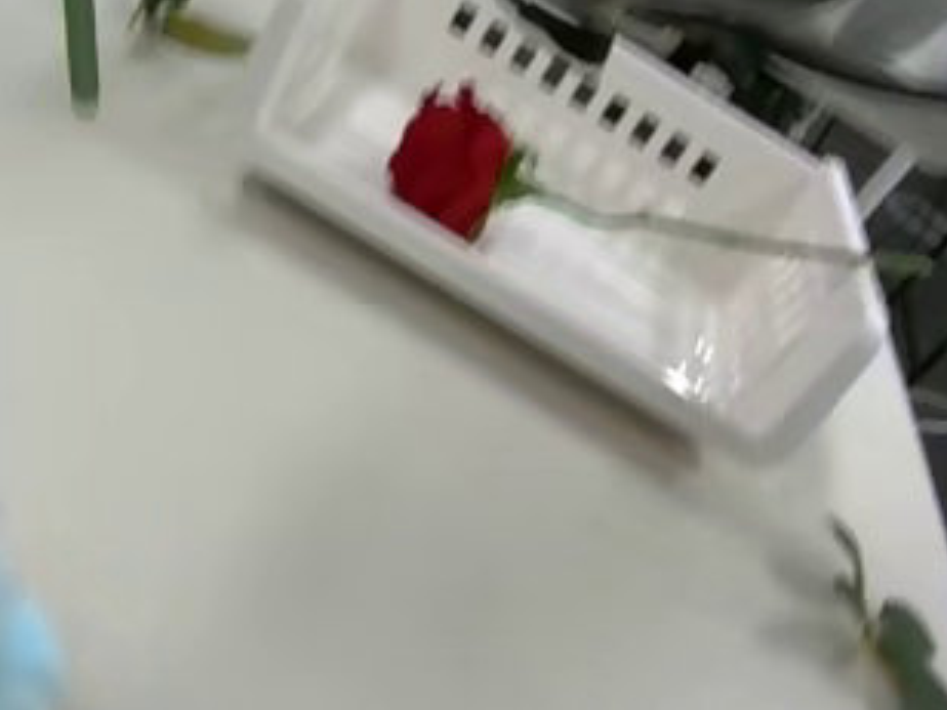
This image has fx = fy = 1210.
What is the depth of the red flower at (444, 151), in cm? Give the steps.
Real span ≈ 6.5 cm
Edges: (407, 133), (506, 182)
Span in the image = √((506 - 407)² + (182 - 133)²) = 110 px
Depth = focal length × real span / span in the image = 1210 × 6.5 / 110 = 71.5 cm
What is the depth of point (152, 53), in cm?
75.4
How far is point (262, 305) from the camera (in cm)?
60.0
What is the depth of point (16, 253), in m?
0.542
